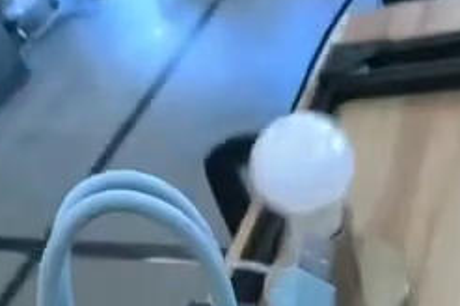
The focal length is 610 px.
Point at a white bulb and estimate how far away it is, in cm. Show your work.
Position in the image: (304, 159)
Edge pixels: (251, 172), (352, 154)
Apparent size = √((352 - 251)² + (172 - 154)²) = 103 px
True size ≈ 5.6 cm
Depth = focal length × true size / apparent size = 610 × 5.6 / 103 = 33.2 cm
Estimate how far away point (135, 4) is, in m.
3.84
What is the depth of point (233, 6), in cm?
320.3
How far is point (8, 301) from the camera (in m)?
2.10
